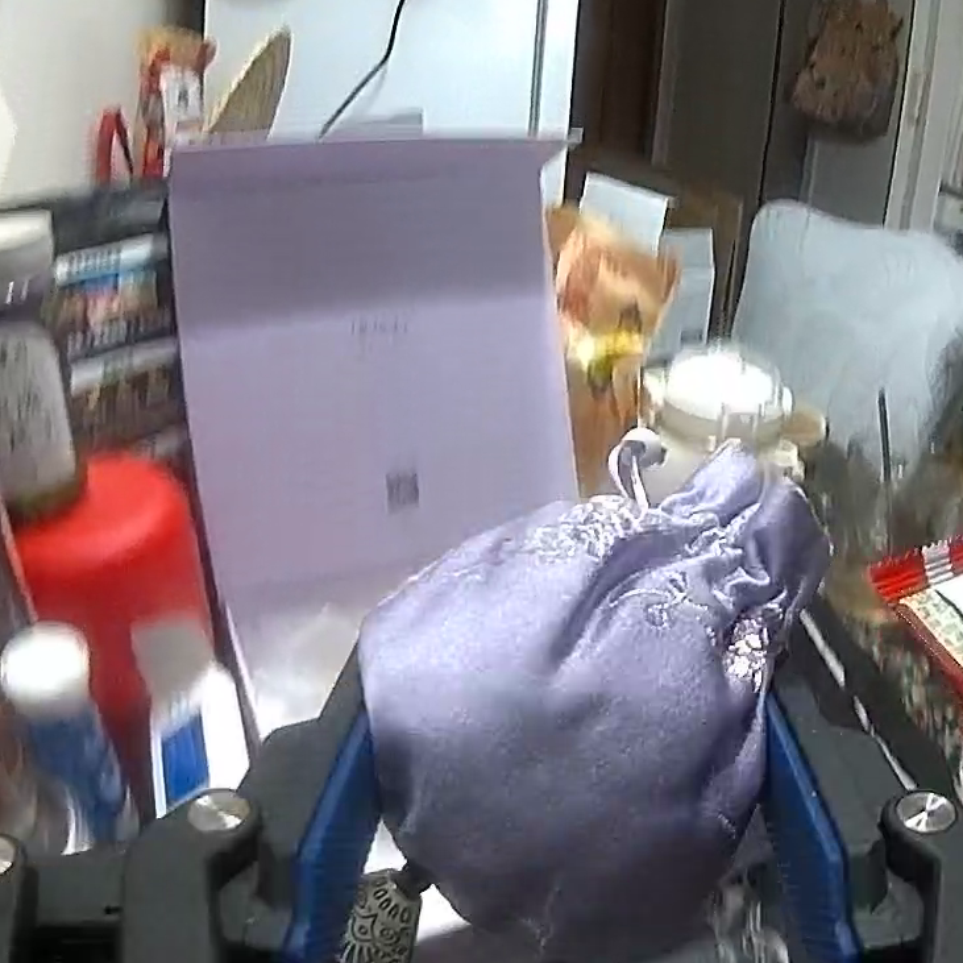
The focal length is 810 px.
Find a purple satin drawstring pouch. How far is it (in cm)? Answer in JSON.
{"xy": [563, 687], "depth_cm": 8.8}
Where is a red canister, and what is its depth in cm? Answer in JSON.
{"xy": [116, 563], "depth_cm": 28.4}
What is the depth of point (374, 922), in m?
0.097
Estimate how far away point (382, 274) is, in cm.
43.6
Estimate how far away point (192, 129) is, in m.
0.794
